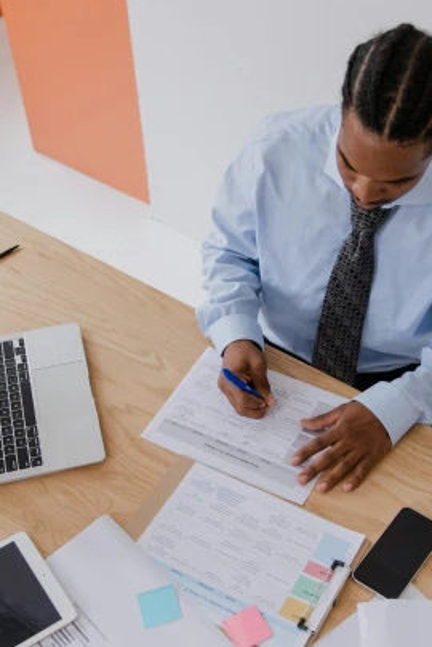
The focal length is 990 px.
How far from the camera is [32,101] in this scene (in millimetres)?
3234

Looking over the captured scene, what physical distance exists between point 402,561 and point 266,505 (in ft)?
0.67

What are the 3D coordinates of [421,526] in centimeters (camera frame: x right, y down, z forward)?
(28, 28, 134)

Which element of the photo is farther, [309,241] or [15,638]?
[309,241]

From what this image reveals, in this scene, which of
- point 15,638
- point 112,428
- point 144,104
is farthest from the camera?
point 144,104

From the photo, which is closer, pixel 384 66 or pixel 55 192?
pixel 384 66

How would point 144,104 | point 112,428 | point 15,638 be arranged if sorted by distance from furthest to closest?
1. point 144,104
2. point 112,428
3. point 15,638

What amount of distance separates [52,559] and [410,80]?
0.79 meters

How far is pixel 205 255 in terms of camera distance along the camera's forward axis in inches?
68.3

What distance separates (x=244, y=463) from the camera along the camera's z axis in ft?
4.69

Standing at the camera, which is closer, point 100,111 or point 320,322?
point 320,322

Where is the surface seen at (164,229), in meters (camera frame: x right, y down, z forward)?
(-0.16, -0.29, 3.09)

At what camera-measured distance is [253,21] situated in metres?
2.41

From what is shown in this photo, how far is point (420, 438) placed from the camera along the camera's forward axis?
1.47 metres

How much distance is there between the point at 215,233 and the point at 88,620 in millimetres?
722

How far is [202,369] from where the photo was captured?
61.8 inches

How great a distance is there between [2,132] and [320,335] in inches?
84.7

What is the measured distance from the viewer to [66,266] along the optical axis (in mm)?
1753

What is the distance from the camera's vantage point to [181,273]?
9.62 ft

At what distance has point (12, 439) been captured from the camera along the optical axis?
4.86 ft

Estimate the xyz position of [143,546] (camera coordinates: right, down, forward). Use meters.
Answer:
(-0.10, 0.31, 1.34)

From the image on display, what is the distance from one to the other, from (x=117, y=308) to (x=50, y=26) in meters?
1.56

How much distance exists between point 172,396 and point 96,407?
0.12m
